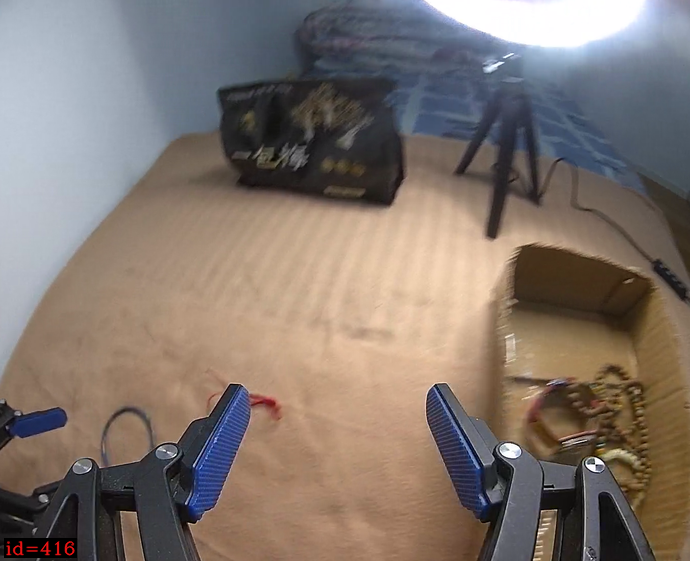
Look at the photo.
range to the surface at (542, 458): 16.5 cm
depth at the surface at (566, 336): 22.2 cm
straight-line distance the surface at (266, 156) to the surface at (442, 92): 61.3 cm
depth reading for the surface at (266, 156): 37.2 cm
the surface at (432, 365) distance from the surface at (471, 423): 14.8 cm
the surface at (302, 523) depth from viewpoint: 15.9 cm
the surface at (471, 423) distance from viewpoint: 8.4 cm
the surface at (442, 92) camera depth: 71.4 cm
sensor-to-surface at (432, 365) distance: 22.8 cm
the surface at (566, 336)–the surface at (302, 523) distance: 25.7 cm
